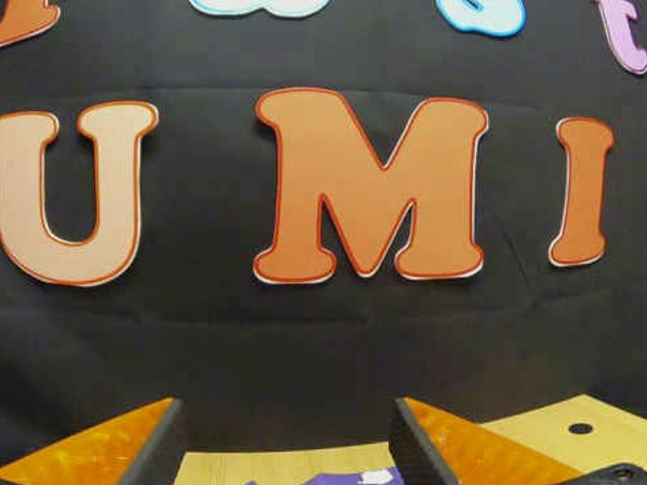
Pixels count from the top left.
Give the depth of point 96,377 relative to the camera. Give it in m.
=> ~0.629 metres
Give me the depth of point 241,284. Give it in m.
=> ~0.650 metres
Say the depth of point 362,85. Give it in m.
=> ~0.644 metres
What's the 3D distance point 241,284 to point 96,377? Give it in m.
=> ~0.330 metres
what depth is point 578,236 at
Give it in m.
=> ~0.754 metres
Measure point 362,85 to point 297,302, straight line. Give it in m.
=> ~0.413 metres
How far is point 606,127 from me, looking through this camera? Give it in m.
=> ~0.740 metres
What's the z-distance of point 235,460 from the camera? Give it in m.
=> ~0.691 metres
